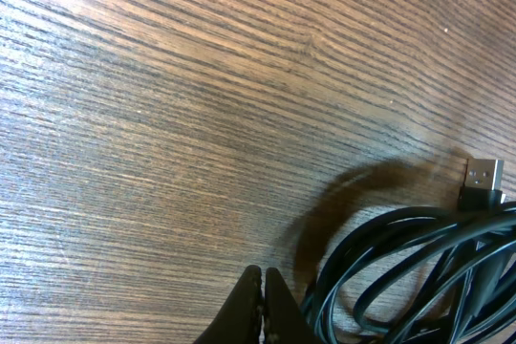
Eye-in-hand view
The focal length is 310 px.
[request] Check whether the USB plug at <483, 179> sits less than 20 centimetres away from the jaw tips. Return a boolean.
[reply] True
